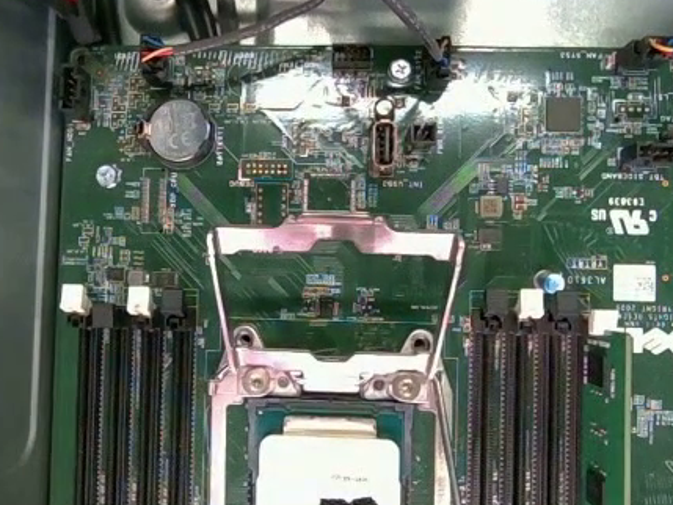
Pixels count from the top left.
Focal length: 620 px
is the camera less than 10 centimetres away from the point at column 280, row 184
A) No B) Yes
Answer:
A)
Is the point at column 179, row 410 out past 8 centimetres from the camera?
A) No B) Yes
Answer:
B)
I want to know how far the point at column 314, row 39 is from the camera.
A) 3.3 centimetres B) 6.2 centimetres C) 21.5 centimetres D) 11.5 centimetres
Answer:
C)
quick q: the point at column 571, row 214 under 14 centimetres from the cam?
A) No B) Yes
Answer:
A)
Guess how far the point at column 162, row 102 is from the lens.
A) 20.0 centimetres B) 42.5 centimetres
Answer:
A)
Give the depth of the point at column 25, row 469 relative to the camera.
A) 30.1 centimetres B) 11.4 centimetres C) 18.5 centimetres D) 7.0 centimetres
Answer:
C)
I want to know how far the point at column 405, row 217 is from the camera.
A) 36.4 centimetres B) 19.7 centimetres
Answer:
B)
